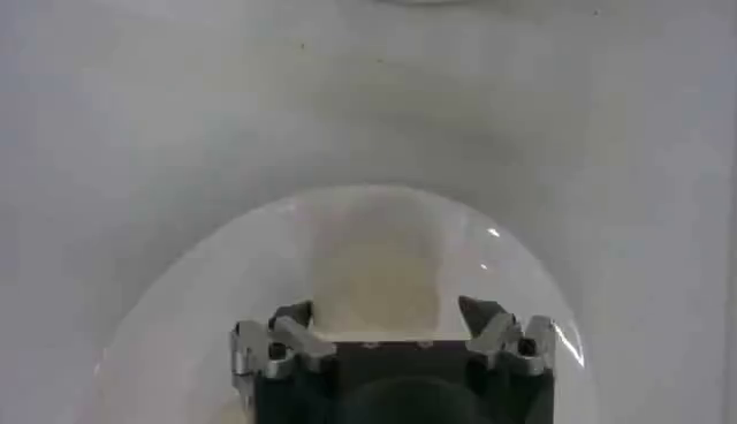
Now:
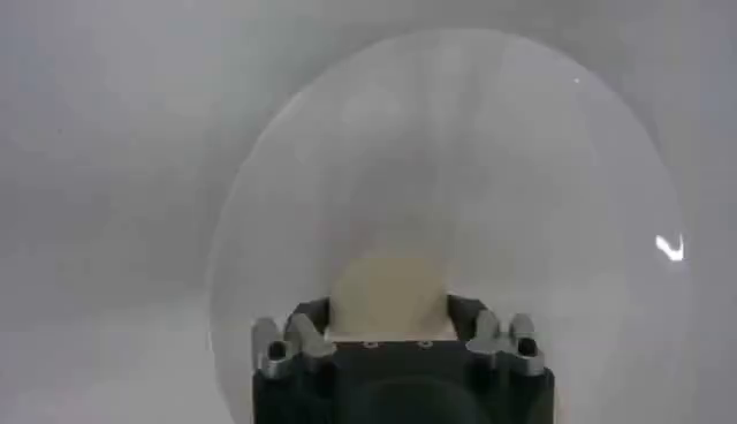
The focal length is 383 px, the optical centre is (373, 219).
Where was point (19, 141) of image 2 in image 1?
out of view
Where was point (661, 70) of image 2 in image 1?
[583, 219]
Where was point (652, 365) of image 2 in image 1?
out of view
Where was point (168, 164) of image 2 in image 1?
[58, 289]
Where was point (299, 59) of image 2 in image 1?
[213, 190]
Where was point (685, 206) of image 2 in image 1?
[600, 354]
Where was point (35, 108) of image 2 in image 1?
out of view
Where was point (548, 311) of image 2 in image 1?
out of view
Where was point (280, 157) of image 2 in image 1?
[175, 292]
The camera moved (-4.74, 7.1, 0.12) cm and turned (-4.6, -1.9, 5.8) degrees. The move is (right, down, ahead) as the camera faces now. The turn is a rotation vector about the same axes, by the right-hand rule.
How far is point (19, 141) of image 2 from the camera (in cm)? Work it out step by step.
In image 1: out of view, so can't triangulate
Depth by eye ≈ 20.5 cm
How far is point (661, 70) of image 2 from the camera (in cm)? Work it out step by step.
In image 1: (583, 219)
Lens distortion: small
Corrected for the turn = (583, 219) rotated by (4.6, 1.9, -5.8) degrees = (598, 165)
Disparity in y = 165 - 70 = 95 px
Pixels from centre = 165 - 219 = -54 px
Depth = (focal length · move down - pixels from centre · move ahead) / disparity = (383 · 7.1 - (-54) · 0.12) / 95 = (2719.3 - (-6.48)) / 95 = 2725.78 / 95 = 28.7 cm
